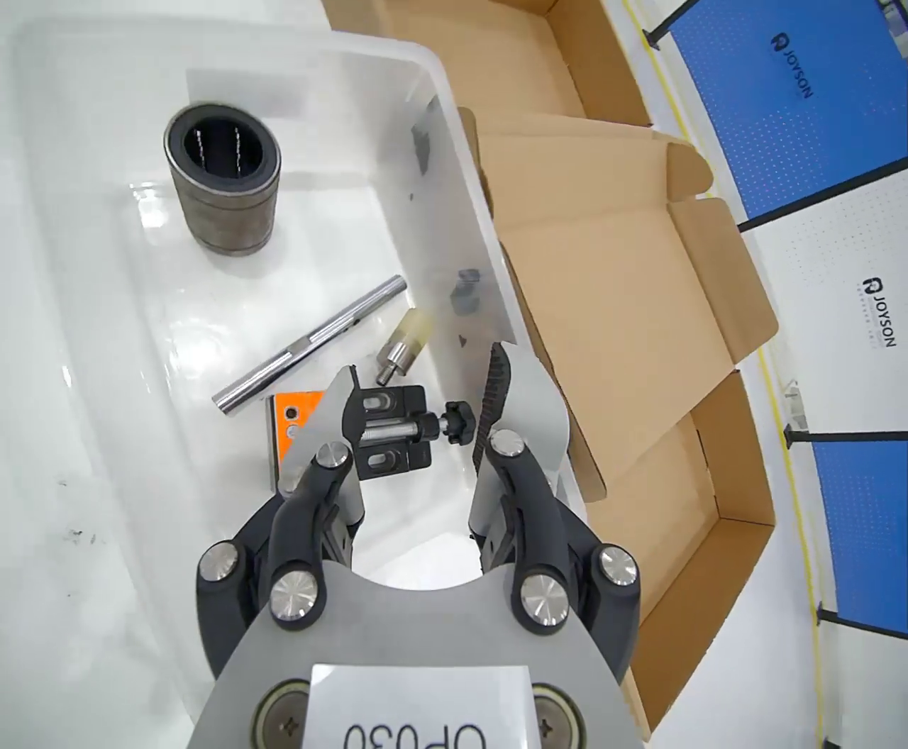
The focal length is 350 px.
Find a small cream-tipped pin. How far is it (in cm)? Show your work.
Pixel: (403, 342)
Endpoints: (388, 339), (416, 357)
Size in the image = √((416 - 388)² + (357 - 339)²) = 33 px
Actual size ≈ 2.4 cm
Distance from the camera = focal length · actual size / size in the image = 350 · 2.4 / 33 = 25.5 cm
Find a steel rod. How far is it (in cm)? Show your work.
Pixel: (311, 345)
Endpoints: (217, 406), (405, 280)
Size in the image = √((405 - 217)² + (406 - 280)²) = 226 px
Actual size ≈ 14.7 cm
Distance from the camera = focal length · actual size / size in the image = 350 · 14.7 / 226 = 22.8 cm
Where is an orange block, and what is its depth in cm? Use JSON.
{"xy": [290, 414], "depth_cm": 19.6}
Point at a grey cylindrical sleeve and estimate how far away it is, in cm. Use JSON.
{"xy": [221, 188], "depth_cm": 16.0}
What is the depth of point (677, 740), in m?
1.175
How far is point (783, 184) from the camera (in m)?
1.713
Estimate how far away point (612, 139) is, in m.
0.309
